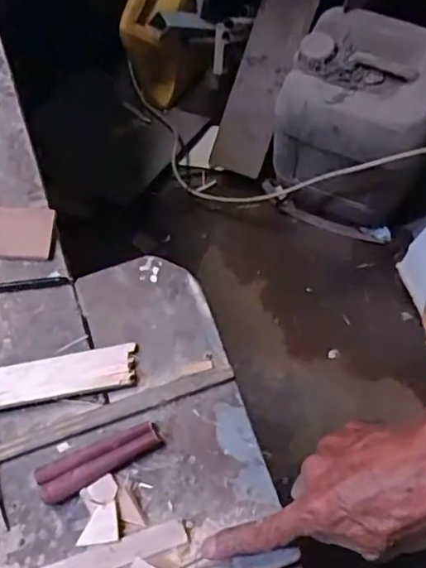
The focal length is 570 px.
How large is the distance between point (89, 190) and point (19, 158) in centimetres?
75.8

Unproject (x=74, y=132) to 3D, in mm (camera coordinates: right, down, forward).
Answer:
(-337, -367, 1401)

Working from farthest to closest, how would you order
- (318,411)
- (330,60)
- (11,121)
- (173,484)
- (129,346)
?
1. (318,411)
2. (330,60)
3. (11,121)
4. (129,346)
5. (173,484)

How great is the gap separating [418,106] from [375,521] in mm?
839

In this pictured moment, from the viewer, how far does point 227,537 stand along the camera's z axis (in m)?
0.37

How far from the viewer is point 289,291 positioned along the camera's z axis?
128.3 cm

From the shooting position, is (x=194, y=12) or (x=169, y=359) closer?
(x=169, y=359)

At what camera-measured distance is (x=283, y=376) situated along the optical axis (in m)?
1.21

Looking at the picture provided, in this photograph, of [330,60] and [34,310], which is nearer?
[34,310]

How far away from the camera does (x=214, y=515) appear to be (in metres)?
0.43

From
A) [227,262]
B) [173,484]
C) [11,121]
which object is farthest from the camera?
[227,262]

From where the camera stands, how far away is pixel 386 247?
1.28 metres

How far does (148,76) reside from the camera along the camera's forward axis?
4.801 feet

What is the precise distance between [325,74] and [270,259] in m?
0.42

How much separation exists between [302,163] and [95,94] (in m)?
0.54

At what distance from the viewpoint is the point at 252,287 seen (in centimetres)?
128.7

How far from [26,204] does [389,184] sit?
77.8cm

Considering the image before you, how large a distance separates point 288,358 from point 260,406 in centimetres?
12.3

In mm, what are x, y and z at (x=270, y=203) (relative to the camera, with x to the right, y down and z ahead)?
(132, -186, 1342)

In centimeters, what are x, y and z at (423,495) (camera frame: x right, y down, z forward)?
(11.9, 11.9, 32.0)

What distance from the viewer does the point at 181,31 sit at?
1221 millimetres

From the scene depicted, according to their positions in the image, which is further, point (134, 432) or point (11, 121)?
point (11, 121)

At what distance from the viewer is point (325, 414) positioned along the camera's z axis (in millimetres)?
1187
